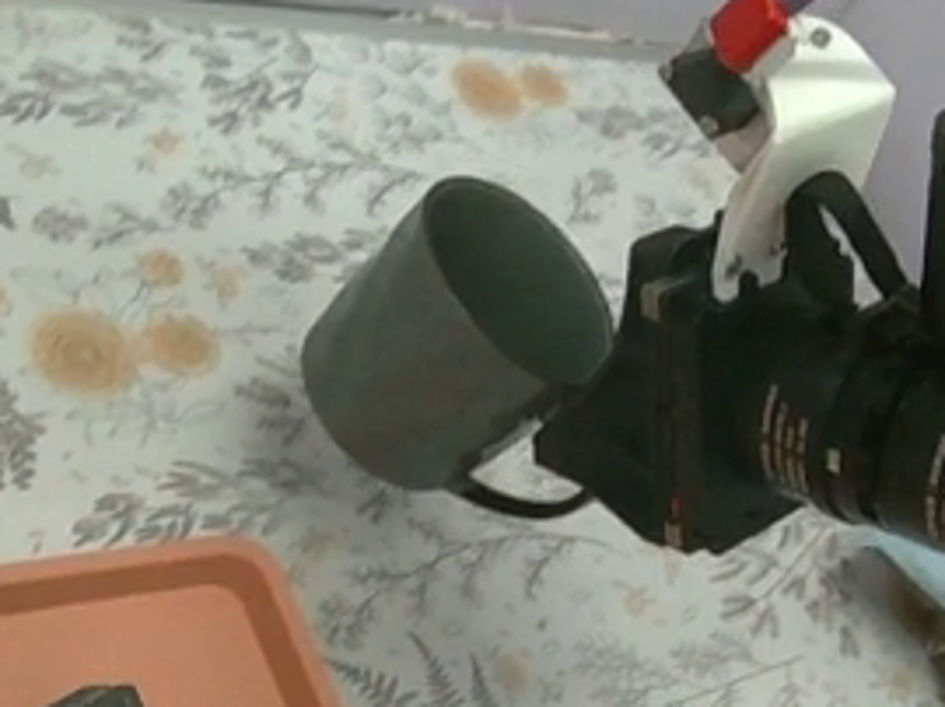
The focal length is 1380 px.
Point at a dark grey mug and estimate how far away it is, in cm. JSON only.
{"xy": [411, 337], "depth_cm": 46.6}
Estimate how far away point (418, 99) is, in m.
0.698
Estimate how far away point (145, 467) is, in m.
0.533
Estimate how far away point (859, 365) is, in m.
0.369
